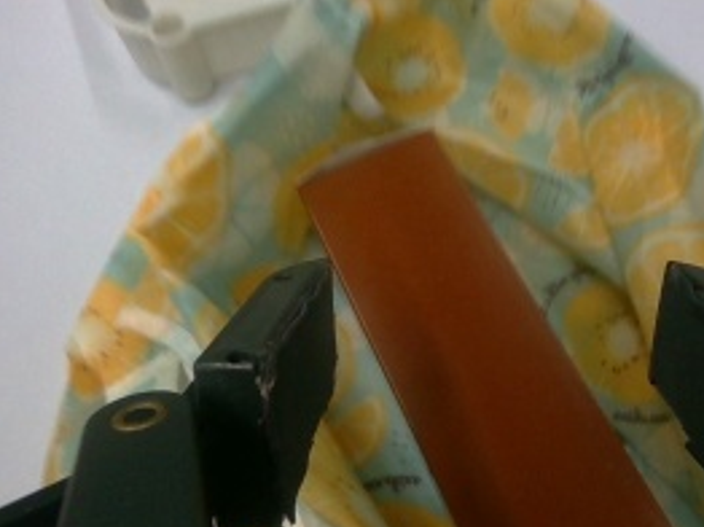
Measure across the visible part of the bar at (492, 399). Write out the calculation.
Physical size ≈ 4.7 cm
Opposite edges: (419, 443), (564, 356)
Apparent size = √((564 − 419)² + (443 − 356)²) = 169 px
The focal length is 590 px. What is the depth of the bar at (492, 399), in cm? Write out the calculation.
Depth = focal length × physical size ÷ apparent size = 590 × 4.7 ÷ 169 = 16.4 cm
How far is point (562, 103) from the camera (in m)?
0.23
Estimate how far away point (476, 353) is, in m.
0.16
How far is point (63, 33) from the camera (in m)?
0.27
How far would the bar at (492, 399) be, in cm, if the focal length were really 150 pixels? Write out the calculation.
Depth = focal length × physical size ÷ apparent size = 150 × 4.7 ÷ 169 = 4.2 cm
